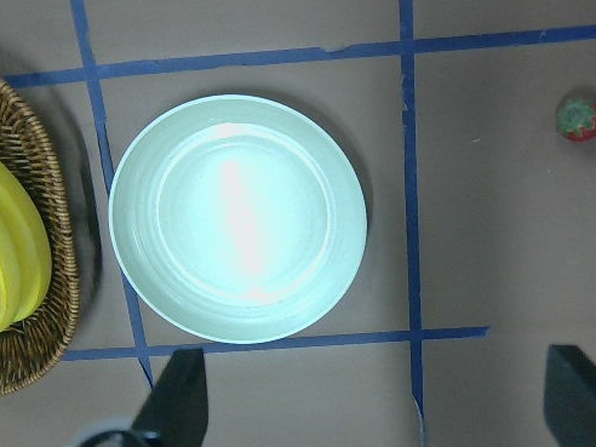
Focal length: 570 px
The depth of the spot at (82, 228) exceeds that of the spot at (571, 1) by 7.8 centimetres.
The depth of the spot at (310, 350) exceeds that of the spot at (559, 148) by 6.5 centimetres.
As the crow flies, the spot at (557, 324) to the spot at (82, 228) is 40.5 centimetres.
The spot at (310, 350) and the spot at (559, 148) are 26.4 centimetres apart.
